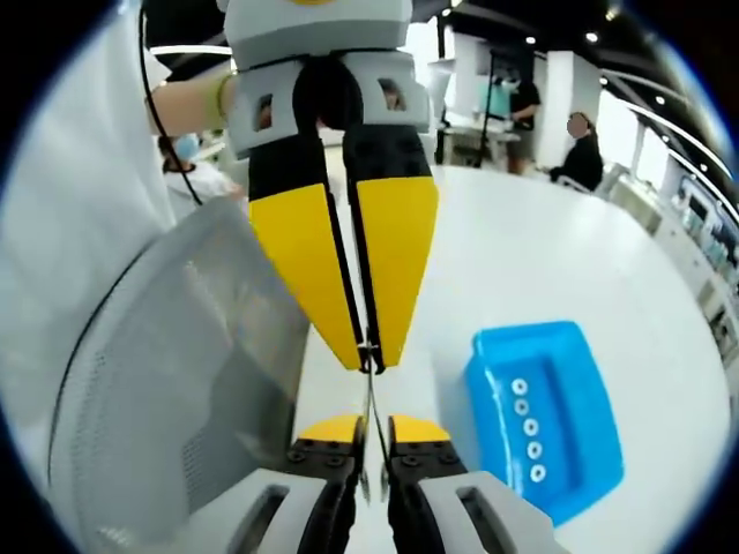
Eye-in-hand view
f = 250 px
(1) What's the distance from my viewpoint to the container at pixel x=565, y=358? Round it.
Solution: It's roughly 18 centimetres from the lens.
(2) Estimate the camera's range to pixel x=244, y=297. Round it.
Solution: It's roughly 21 centimetres from the lens.
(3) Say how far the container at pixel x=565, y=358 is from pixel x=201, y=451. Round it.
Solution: Best guess: 34 centimetres.
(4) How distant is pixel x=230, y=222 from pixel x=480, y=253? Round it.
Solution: Best guess: 33 centimetres.
